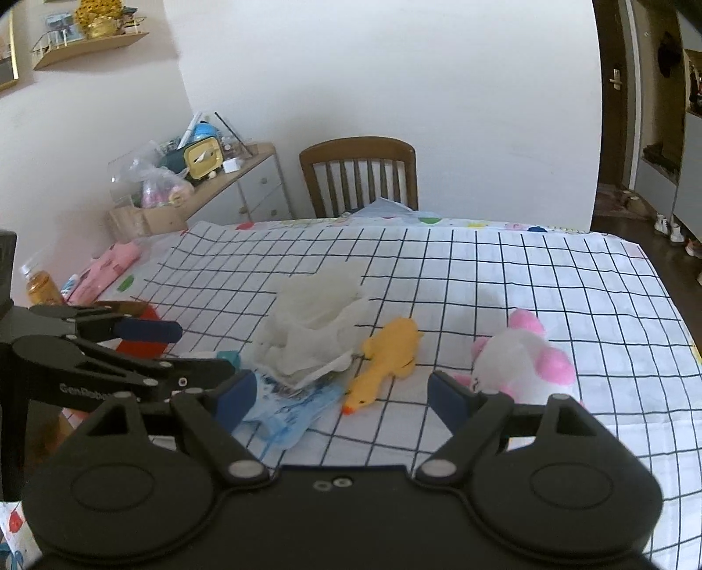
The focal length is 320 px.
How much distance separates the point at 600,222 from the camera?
5.557 feet

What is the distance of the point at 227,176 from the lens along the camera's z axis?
99.9 centimetres

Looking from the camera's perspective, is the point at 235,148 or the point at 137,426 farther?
the point at 235,148

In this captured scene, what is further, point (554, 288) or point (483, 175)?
point (483, 175)

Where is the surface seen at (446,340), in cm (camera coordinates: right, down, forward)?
(11.1, 4.4, 33.7)

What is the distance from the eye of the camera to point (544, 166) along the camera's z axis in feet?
3.14

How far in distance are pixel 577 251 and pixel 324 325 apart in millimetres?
392

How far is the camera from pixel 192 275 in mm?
556

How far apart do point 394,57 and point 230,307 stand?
986 millimetres

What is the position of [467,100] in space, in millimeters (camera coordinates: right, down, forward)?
(422, -677, 904)

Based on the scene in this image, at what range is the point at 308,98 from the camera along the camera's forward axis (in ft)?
3.41

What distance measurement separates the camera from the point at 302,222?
2.061 ft

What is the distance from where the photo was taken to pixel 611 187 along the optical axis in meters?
2.01

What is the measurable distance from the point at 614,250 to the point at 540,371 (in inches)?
15.04

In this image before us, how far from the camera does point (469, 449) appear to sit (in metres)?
0.06

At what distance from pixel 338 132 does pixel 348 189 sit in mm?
227

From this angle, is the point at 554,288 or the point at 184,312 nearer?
the point at 554,288
